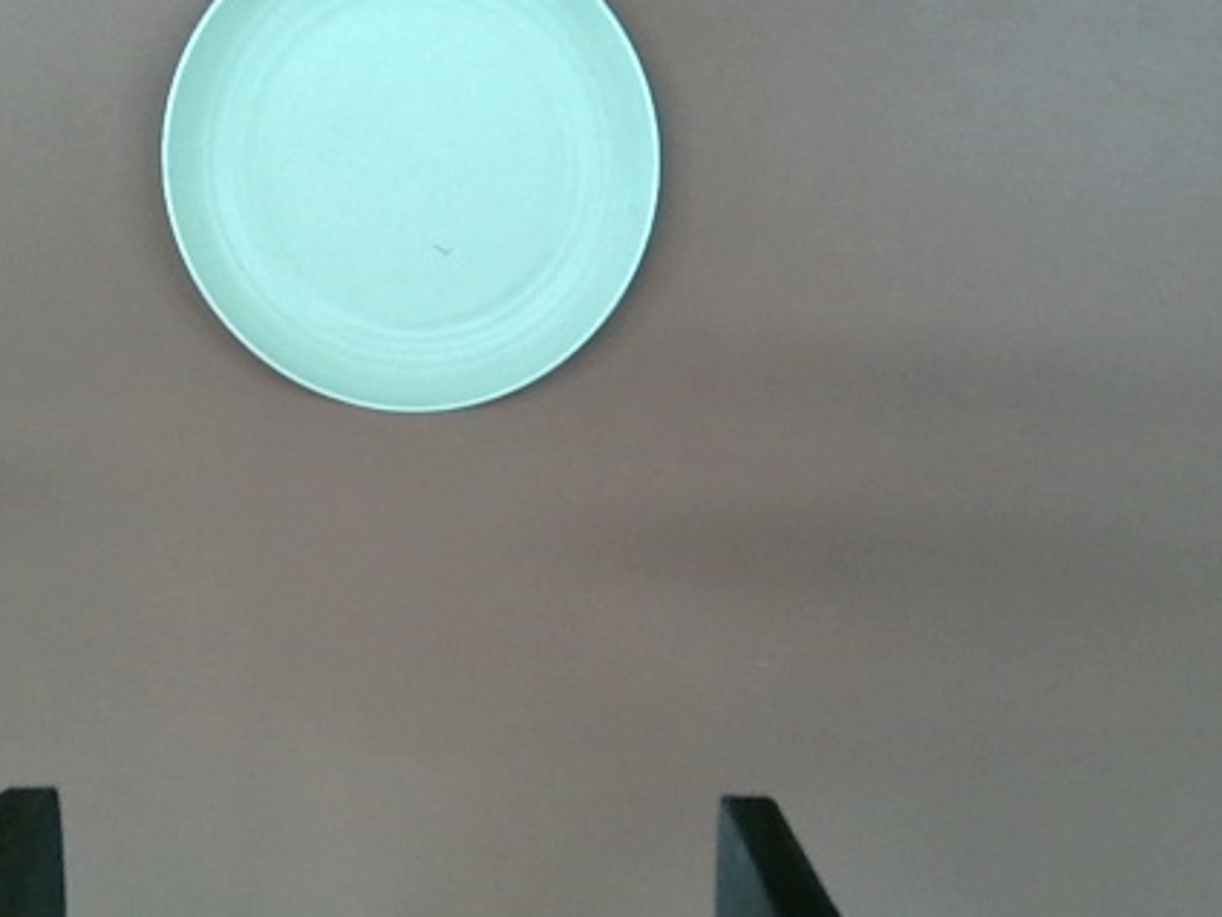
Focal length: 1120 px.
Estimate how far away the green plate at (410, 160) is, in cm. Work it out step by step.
True size: about 22.6 cm
Edges: (162, 158), (661, 158)
Apparent size = 661 - 162 = 499 px
Distance from the camera = focal length * true size / apparent size = 1120 * 22.6 / 499 = 50.7 cm
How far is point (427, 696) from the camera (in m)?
0.598
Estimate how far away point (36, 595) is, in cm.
58.4
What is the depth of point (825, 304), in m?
0.542
